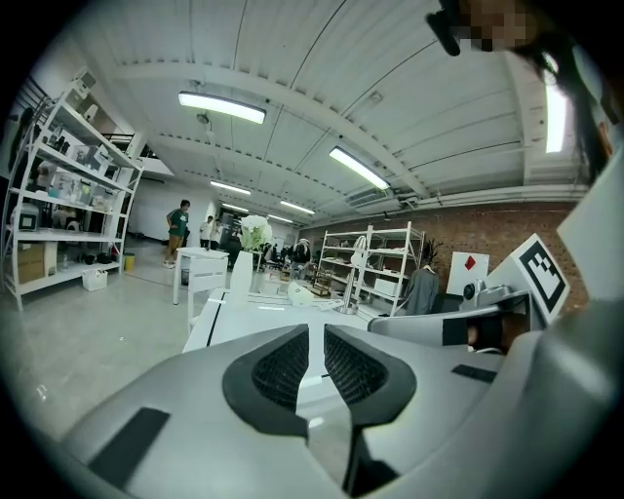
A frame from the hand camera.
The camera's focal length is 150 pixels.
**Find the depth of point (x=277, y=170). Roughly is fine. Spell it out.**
three hundred ten centimetres

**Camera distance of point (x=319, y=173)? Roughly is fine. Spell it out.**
three hundred ten centimetres

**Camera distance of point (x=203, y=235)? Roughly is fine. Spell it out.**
four hundred fifty-one centimetres

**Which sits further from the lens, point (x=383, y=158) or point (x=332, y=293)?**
point (x=332, y=293)

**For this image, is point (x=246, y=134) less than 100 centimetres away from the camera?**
nope

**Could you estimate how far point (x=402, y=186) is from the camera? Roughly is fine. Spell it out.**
two hundred sixty-six centimetres

